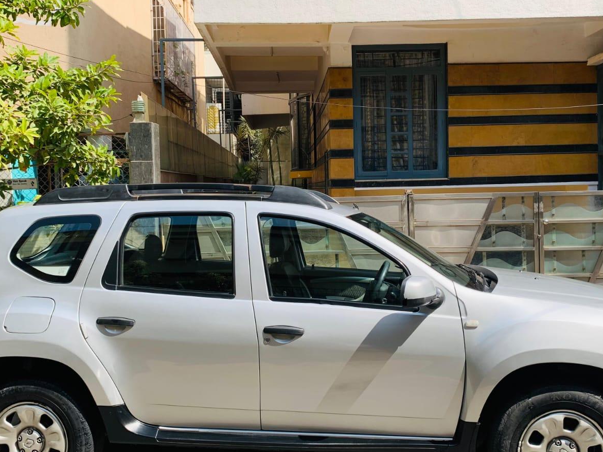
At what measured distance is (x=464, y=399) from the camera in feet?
12.6

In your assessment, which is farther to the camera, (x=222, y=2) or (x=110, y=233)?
(x=222, y=2)

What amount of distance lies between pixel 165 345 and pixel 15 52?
206 inches

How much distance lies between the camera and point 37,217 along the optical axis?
4323mm

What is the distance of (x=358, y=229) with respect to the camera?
412cm

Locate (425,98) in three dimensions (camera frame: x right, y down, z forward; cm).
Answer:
(185, -189, 1072)

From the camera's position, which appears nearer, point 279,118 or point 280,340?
point 280,340

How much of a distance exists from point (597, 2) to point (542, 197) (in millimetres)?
2693

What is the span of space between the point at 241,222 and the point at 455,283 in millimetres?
1247

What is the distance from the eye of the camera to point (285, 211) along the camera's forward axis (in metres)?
4.17

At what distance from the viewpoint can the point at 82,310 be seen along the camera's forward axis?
4072mm

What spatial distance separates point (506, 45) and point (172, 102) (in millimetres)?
9828

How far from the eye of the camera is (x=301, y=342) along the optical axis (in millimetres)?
3897

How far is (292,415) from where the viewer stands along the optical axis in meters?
3.96

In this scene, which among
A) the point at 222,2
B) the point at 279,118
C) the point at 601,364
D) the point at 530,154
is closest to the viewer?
the point at 601,364

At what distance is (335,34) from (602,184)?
4.59 meters

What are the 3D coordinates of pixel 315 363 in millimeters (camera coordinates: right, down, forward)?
(73, 736, 3895)

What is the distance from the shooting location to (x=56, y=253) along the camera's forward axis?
4244 mm

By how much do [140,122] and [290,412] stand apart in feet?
18.0

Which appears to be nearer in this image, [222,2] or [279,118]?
[222,2]

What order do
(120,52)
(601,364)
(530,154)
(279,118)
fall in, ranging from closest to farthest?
(601,364) → (530,154) → (120,52) → (279,118)

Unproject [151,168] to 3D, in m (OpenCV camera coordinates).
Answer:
(-1.80, -0.68, 8.72)

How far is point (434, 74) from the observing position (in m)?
10.6
